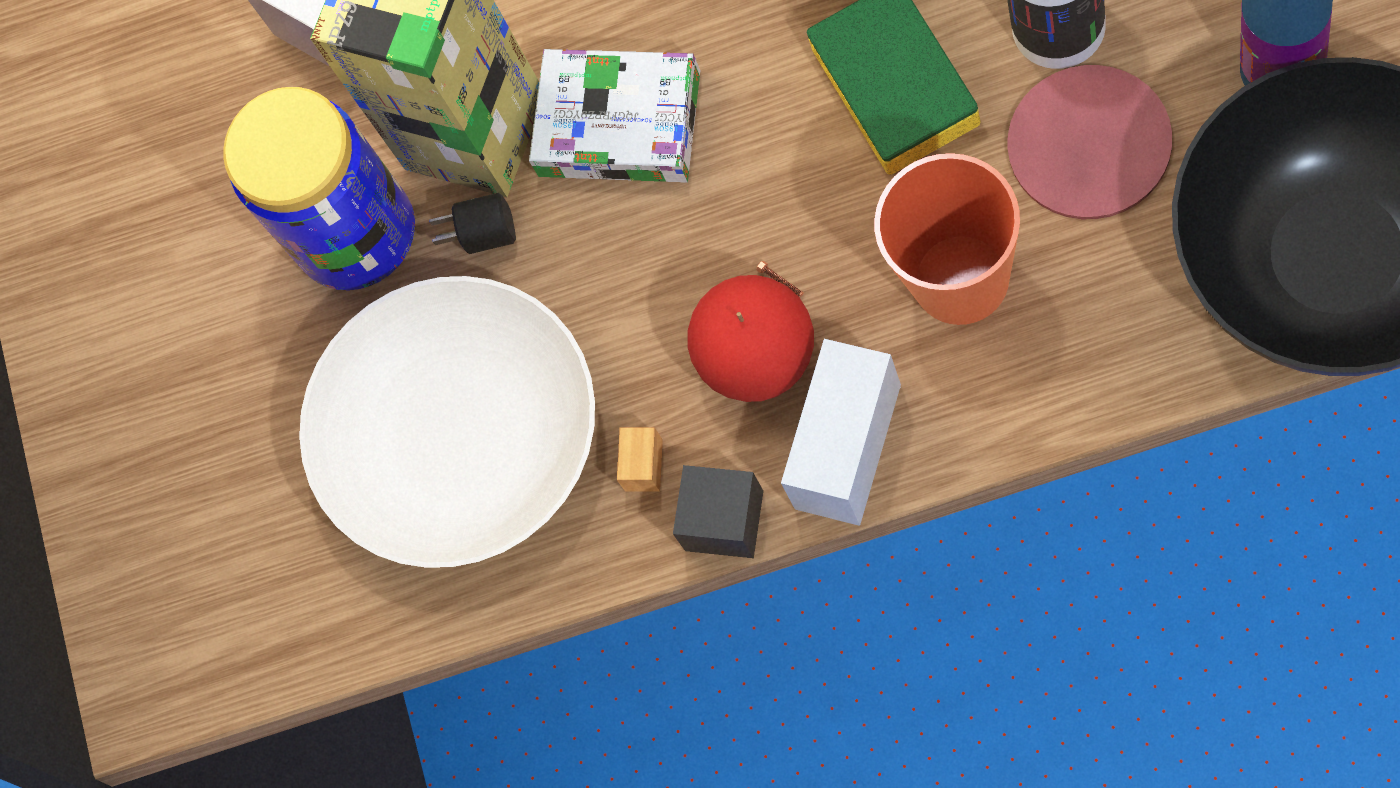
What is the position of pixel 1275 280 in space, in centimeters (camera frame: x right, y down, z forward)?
(32.4, -6.4, 158.8)

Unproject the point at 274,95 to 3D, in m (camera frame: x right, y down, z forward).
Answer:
(-0.237, -0.166, 1.574)

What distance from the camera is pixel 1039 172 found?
1631 millimetres

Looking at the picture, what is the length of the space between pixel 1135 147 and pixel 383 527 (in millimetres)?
484

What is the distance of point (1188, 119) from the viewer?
1629 mm

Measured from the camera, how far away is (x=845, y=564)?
8.169ft

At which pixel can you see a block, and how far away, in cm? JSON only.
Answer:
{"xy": [639, 459], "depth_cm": 159.7}

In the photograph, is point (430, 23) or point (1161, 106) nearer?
point (430, 23)

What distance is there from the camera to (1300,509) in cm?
243.6

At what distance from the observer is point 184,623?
1.642 metres

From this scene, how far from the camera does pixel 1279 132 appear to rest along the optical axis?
1.591 metres

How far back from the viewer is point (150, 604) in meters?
1.649

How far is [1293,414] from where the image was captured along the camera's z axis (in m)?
2.462

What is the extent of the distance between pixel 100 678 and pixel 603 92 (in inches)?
17.76

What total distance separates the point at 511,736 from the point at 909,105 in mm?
1024

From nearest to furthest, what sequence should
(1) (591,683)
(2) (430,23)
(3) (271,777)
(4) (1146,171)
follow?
(2) (430,23)
(4) (1146,171)
(3) (271,777)
(1) (591,683)

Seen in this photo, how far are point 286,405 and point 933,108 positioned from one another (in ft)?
1.374

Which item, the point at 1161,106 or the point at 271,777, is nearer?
the point at 1161,106
